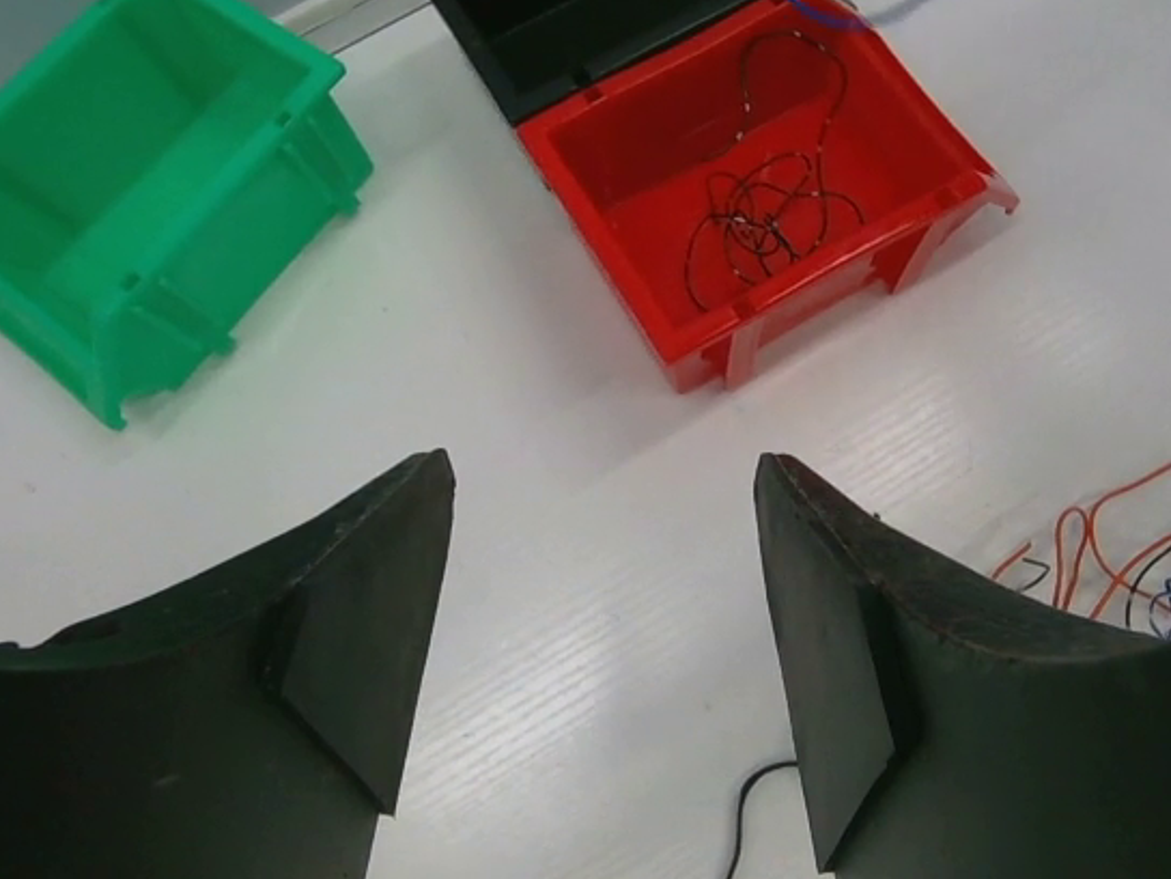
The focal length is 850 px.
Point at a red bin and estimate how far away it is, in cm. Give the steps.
Location: (651, 149)
Edges: (691, 40), (845, 297)
Size in pixels = √((845 - 691)² + (297 - 40)²) = 300 px
Physical size ≈ 12.6 cm
Depth = focal length · physical size / size in pixels = 850 · 12.6 / 300 = 35.7 cm
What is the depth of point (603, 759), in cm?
33.1
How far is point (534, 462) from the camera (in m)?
0.372
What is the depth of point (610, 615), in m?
0.349
